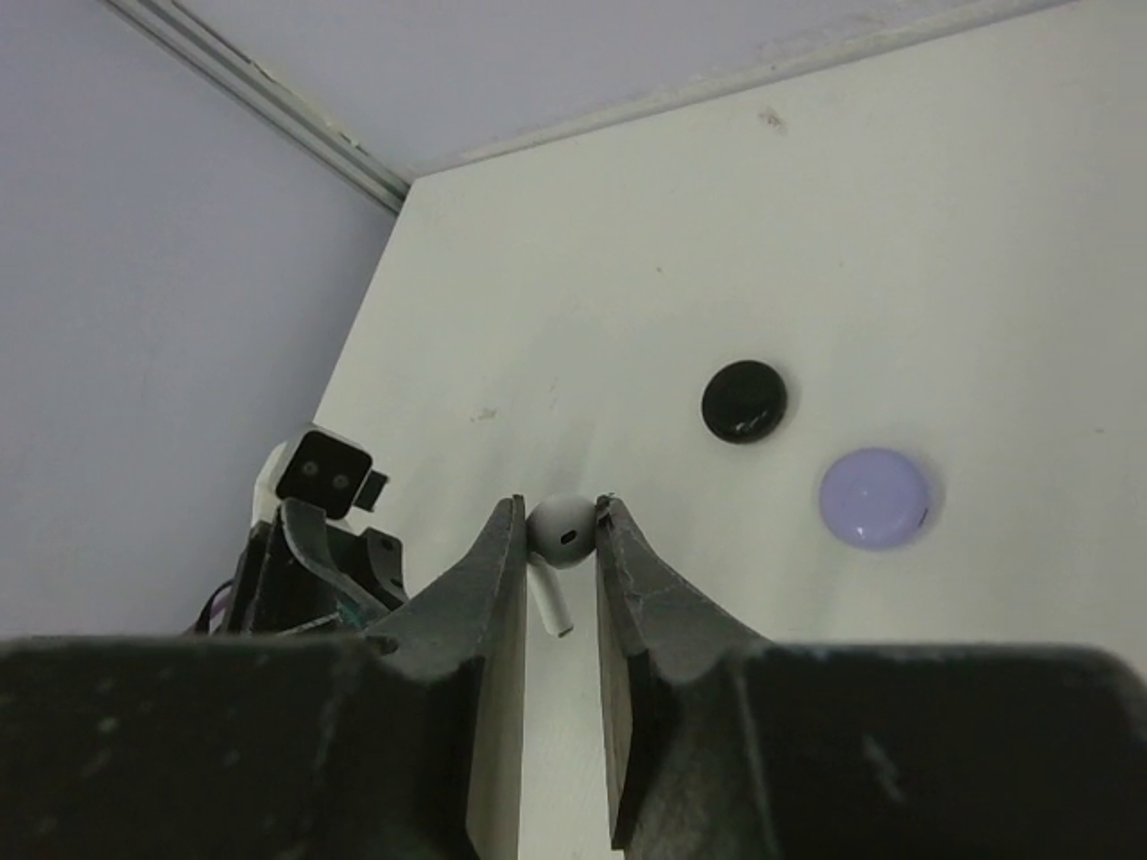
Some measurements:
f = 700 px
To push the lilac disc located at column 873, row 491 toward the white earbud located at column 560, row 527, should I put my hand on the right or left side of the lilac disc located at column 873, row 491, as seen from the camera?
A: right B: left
A
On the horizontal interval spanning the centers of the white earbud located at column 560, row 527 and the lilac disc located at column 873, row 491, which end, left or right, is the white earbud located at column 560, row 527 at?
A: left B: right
A
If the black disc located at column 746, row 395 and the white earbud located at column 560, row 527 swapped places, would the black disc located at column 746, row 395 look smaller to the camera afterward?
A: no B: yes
A
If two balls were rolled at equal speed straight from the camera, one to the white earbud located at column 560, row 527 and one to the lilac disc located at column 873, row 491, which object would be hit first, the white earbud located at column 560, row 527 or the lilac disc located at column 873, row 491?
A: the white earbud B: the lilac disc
A
